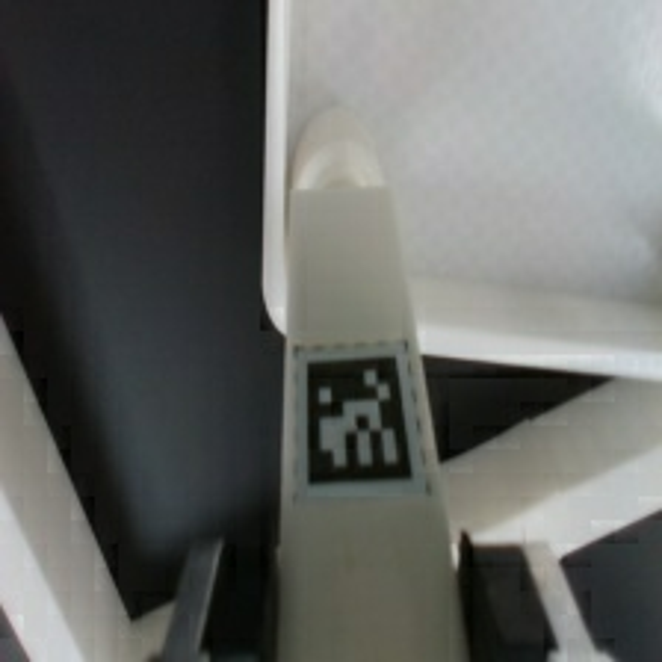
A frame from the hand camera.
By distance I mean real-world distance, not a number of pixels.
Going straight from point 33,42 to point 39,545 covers 4 inches.
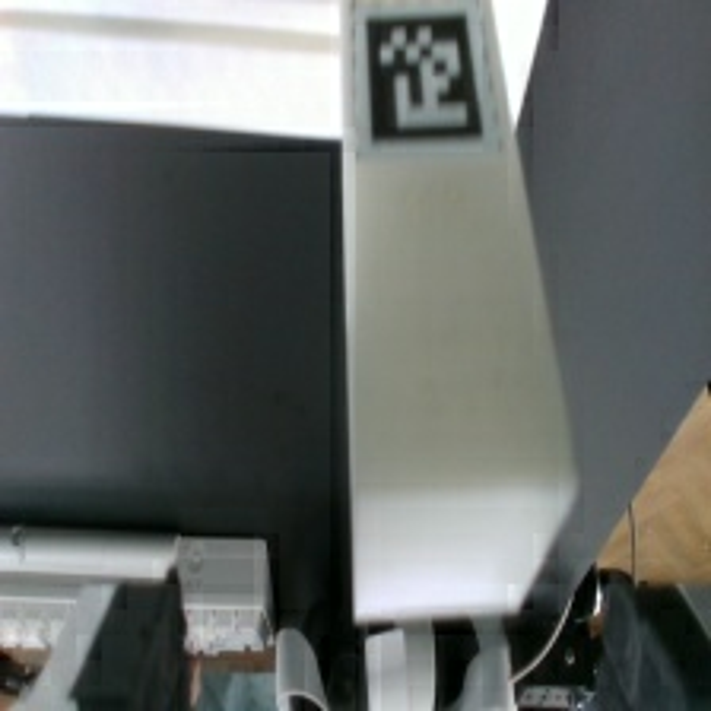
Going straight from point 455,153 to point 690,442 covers 91 inches.
